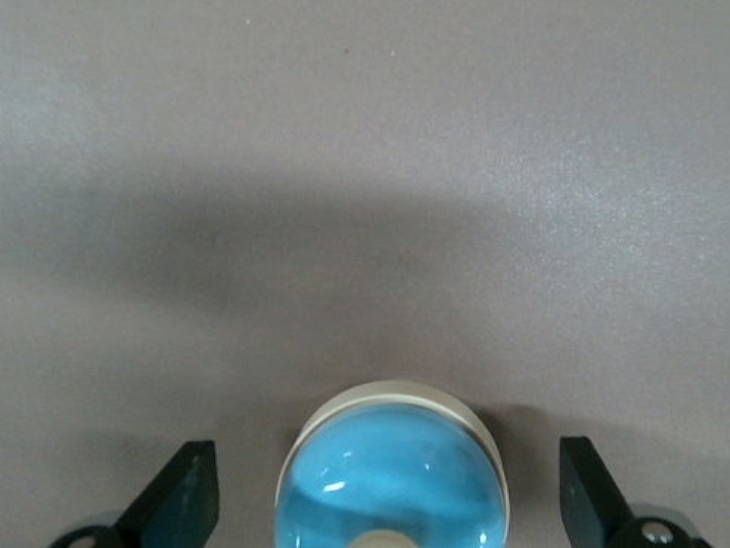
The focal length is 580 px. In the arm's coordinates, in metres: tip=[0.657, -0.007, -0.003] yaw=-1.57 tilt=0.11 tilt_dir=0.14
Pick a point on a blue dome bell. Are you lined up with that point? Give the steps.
Blue dome bell: at (390, 503)
Spot straight below the gripper: (388, 449)
Error right in the image ≈ 0.002 m
Error up in the image ≈ -0.002 m
Image right, in the arm's axes = (cos(yaw), sin(yaw)) = (cos(-1.57), sin(-1.57)) = (0.001, -1.000)
Image up, in the arm's axes = (-sin(yaw), cos(yaw)) = (1.000, 0.001)
Move = error right · image right + error up · image up = 0.002 · (0.001, -1.000) + (-0.002) · (1.000, 0.001) = (-0.002, -0.002) m
Target = tip + move = (0.657, -0.007) + (-0.002, -0.002) = (0.655, -0.009) m
Distance to move = √((-0.002)² + (-0.002)²) = 0.003 m
Lined up (within 0.02 m)? 0.003 < 0.02, so yes
